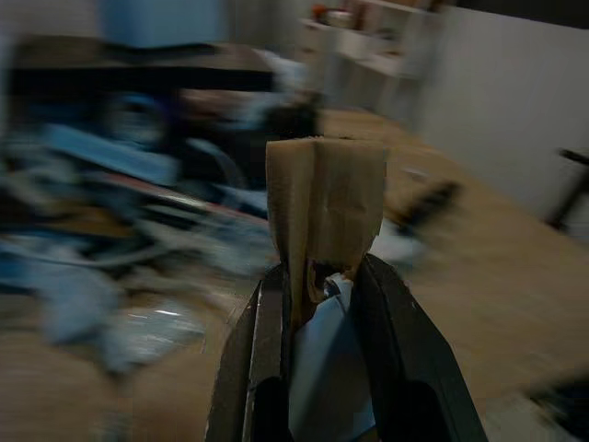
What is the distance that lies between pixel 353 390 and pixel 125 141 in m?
0.31

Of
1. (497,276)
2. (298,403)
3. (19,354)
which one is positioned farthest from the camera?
(497,276)

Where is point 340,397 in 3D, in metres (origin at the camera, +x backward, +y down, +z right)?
(-0.087, 0.042, 0.010)

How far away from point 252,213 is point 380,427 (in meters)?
0.29

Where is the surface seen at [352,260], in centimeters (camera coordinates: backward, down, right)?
(-9.8, 1.1, 1.5)

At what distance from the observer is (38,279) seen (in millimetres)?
253

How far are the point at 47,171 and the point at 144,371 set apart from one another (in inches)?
7.26

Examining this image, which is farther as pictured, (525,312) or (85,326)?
(525,312)

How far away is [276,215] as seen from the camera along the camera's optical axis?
99mm

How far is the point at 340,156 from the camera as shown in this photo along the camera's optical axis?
0.322 ft

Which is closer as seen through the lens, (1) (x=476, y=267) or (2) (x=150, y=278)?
(2) (x=150, y=278)

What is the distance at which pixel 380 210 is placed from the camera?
0.10 metres

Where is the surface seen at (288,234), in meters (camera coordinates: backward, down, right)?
(-0.097, 0.005, -0.002)

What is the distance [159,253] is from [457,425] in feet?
0.87

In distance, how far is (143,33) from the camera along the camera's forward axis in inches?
13.28

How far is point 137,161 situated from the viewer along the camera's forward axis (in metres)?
0.33

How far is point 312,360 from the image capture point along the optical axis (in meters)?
0.09

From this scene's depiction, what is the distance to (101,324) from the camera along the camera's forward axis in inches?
9.39

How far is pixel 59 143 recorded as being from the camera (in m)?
0.31

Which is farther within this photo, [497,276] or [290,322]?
[497,276]

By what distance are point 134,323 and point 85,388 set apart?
0.143 feet

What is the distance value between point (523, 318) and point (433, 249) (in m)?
0.11

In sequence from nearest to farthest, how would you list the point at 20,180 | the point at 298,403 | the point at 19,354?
1. the point at 298,403
2. the point at 19,354
3. the point at 20,180
